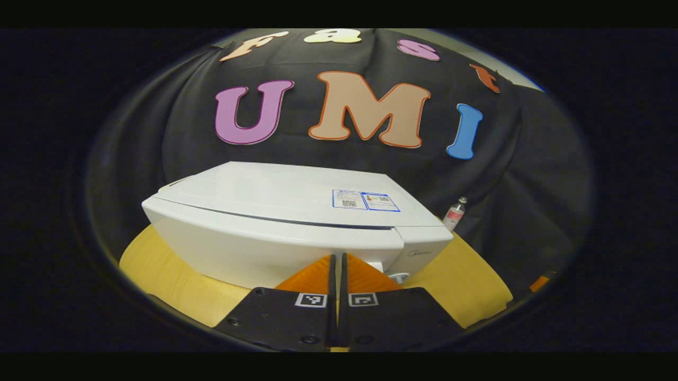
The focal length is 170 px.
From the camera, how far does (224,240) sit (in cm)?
13.7

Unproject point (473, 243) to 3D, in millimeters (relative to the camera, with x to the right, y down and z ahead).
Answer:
(752, 315, 681)

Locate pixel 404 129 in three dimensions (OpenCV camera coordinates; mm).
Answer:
(207, -232, 472)

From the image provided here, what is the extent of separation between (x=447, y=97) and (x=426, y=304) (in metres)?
0.63

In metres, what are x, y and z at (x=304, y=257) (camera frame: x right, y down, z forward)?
(-0.033, 0.070, 0.149)

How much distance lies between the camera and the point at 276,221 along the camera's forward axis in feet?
0.51

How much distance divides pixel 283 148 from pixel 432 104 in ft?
1.70

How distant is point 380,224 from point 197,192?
24.8 cm

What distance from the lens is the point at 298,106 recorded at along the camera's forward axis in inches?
17.18

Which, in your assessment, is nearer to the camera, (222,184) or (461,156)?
(222,184)

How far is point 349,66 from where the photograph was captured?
0.38 metres

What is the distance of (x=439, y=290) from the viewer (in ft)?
0.97

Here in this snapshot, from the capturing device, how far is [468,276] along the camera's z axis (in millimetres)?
324

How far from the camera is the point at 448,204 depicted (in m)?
0.59

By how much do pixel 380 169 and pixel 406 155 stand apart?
0.11 meters

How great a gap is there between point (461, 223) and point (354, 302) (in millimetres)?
812

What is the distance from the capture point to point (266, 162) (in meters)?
0.52

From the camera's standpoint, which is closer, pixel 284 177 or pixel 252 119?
pixel 284 177

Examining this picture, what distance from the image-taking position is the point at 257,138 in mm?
483

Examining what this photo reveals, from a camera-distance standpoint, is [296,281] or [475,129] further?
[475,129]

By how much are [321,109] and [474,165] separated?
0.59 metres

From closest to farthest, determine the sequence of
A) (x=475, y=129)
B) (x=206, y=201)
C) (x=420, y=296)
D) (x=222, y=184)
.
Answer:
(x=420, y=296) < (x=206, y=201) < (x=222, y=184) < (x=475, y=129)

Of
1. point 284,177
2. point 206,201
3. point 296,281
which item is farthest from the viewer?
point 284,177
